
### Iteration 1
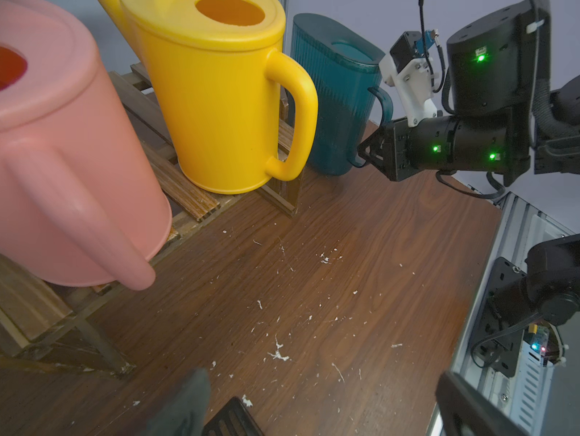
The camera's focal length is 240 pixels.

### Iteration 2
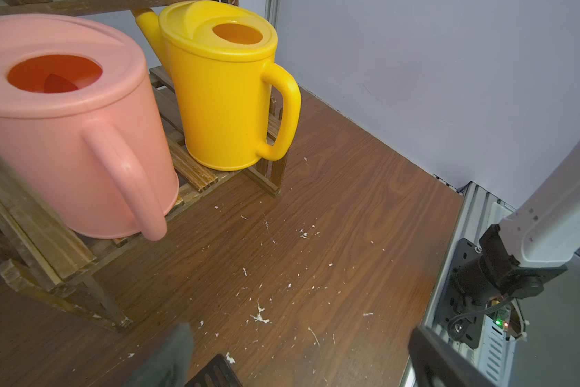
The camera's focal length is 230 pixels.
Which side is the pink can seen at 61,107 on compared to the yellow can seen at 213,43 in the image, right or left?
left
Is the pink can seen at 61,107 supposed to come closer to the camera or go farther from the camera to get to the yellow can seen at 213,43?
farther
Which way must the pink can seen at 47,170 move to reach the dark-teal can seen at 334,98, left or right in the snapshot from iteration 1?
right
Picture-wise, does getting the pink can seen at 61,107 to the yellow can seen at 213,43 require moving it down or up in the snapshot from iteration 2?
up
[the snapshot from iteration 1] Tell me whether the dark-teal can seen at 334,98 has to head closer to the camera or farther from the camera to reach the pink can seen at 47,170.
closer
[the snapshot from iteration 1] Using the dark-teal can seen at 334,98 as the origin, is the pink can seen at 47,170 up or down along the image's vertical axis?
down
